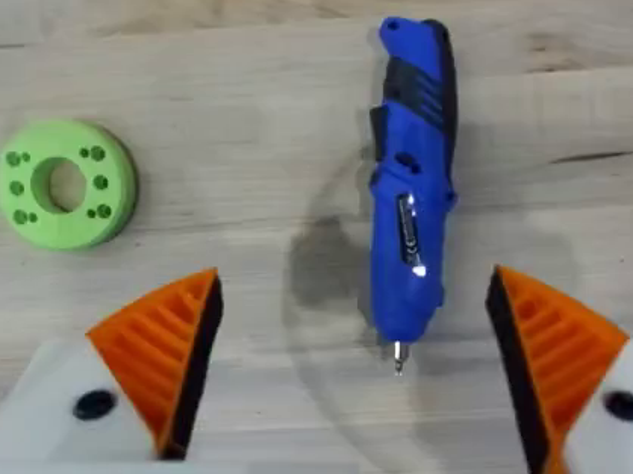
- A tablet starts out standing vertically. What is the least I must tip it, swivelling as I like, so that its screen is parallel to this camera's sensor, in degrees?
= 84
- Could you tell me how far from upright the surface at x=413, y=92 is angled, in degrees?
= 83
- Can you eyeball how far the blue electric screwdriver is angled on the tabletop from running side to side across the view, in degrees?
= 89
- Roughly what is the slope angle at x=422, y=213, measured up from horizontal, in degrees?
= 20
